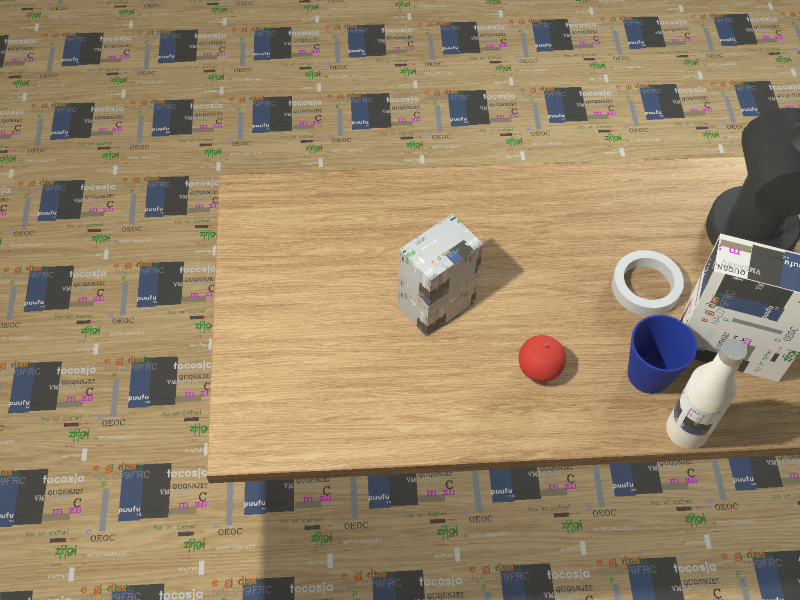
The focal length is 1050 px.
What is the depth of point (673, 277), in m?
1.58
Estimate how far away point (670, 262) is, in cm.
159.6
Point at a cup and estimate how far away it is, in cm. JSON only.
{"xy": [659, 351], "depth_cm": 151.9}
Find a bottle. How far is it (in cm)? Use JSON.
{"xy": [706, 397], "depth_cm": 134.0}
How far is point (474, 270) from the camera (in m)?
1.49
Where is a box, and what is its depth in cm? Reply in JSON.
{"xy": [748, 305], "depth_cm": 139.0}
